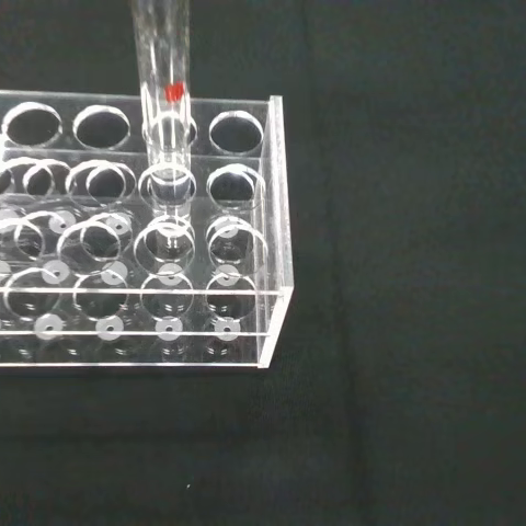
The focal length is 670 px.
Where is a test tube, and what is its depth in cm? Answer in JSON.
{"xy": [160, 19], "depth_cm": 18.2}
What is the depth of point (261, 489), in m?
0.252
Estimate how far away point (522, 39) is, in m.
0.386
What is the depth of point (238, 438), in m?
0.260
